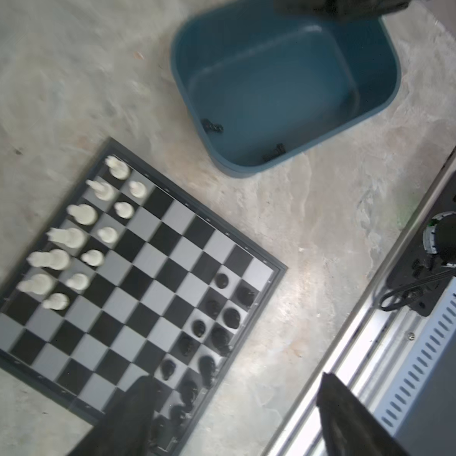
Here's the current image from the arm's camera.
<question>If an object at the centre and the board near (x=81, y=351) were listed from right to left, would the board near (x=81, y=351) be listed after or before the centre object?</question>
<answer>after</answer>
<question>If you stood beside the camera facing the same way as the lens, which side is the board near (x=81, y=351) on, left or right?</question>
<answer>left</answer>
